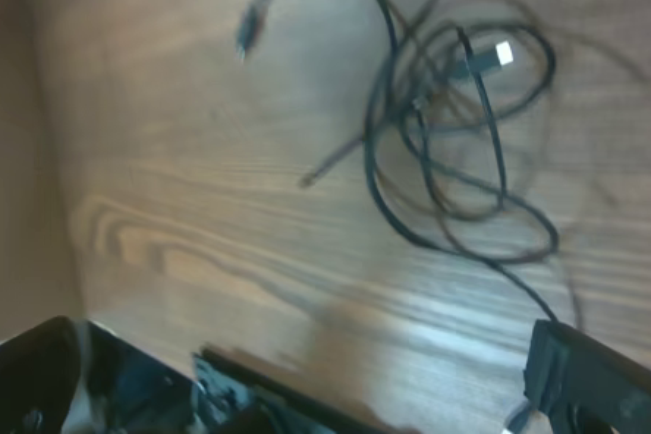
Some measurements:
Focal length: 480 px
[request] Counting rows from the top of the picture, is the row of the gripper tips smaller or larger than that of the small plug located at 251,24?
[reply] Larger
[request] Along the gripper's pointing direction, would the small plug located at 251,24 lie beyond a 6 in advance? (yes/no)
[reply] Yes
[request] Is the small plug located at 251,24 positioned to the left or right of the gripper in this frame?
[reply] Left
